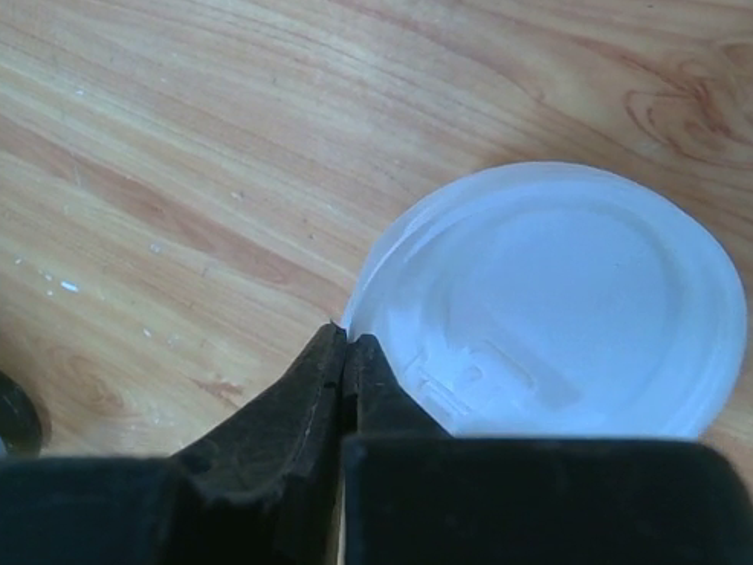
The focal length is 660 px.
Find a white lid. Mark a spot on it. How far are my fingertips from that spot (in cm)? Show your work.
Where the fingertips would meet: pixel (347, 341), depth ≈ 14.9 cm
White lid: pixel (549, 300), depth ≈ 16.1 cm
Forward = object depth - fingertip depth = 16.1 - 14.9 = 1.2 cm
Right of the fingertips ≈ 4.9 cm
Down from the fingertips ≈ -0.9 cm
Straight-line distance = sqrt(forward^2 + right^2 + down^2) = sqrt(1.2^2 + 4.9^2 + (-0.9)^2) = 5.1 cm
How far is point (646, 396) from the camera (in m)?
0.166
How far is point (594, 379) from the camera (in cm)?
16.7
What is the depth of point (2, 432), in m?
0.285
